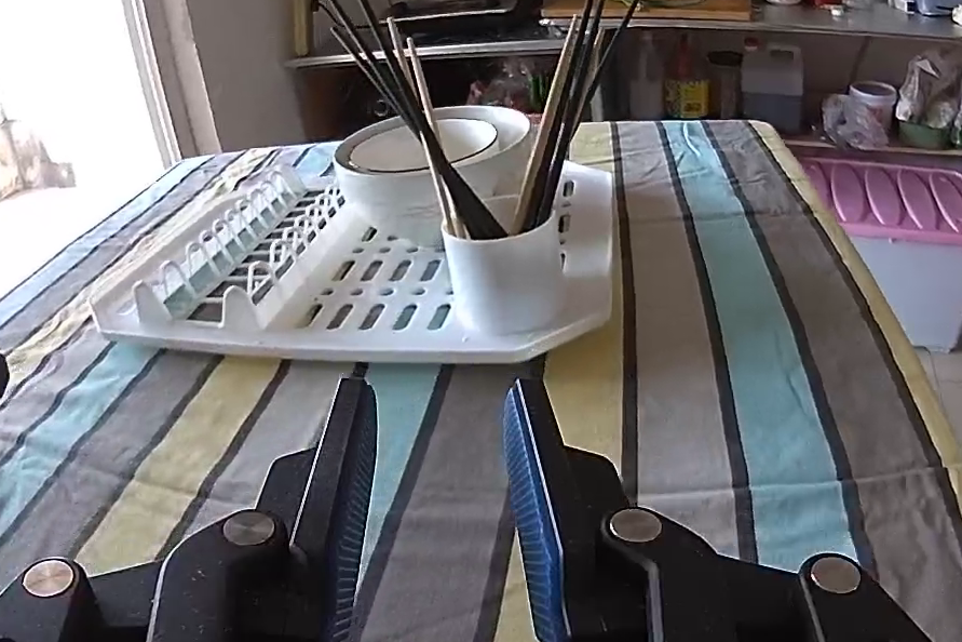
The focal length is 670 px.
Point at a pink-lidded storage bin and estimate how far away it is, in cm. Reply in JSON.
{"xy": [922, 227], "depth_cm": 109.2}
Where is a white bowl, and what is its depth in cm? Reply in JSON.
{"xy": [400, 203], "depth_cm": 46.0}
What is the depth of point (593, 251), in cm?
44.3
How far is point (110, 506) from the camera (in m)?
0.297
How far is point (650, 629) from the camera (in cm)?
6.1
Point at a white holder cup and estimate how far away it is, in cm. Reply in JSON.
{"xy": [507, 285], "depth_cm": 36.5}
